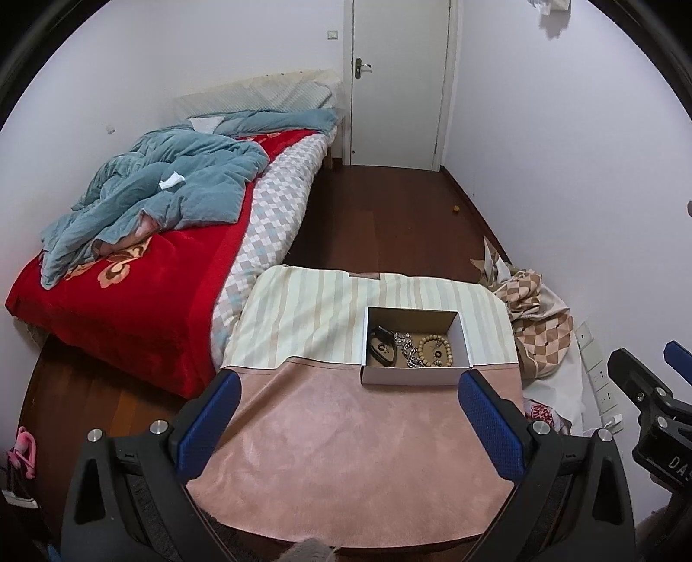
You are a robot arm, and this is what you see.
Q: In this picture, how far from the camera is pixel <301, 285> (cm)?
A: approx. 59.8 cm
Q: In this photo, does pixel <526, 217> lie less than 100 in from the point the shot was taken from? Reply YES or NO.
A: YES
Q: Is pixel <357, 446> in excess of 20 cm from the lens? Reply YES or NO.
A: YES
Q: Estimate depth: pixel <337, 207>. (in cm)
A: approx. 172.6 cm
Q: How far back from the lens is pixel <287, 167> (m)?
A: approx. 1.026 m
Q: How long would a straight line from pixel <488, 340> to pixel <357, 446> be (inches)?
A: approx. 13.5 in
